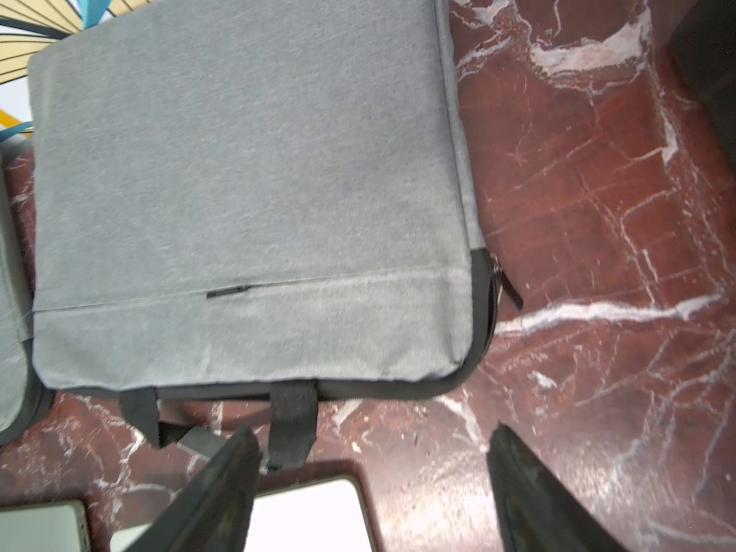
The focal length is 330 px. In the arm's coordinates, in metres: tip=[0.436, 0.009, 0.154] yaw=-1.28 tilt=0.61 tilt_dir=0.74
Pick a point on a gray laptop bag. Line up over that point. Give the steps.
Gray laptop bag: at (260, 252)
Where the gripper would land: (426, 361)
Gap right in the picture ≈ -0.119 m
Gap up in the picture ≈ 0.064 m
Picture right, in the arm's axes = (cos(yaw), sin(yaw)) = (cos(-1.28), sin(-1.28)) = (0.287, -0.958)
Picture up, in the arm's axes = (-sin(yaw), cos(yaw)) = (0.958, 0.287)
Move = gap right · picture right + gap up · picture up = -0.119 · (0.287, -0.958) + 0.064 · (0.958, 0.287) = (0.027, 0.132) m
Goal = tip + move = (0.436, 0.009) + (0.027, 0.132) = (0.463, 0.141) m
Distance to move = √(0.027² + 0.132²) = 0.135 m
Lined up already (within 0.02 m)? 0.135 ≥ 0.02, so no
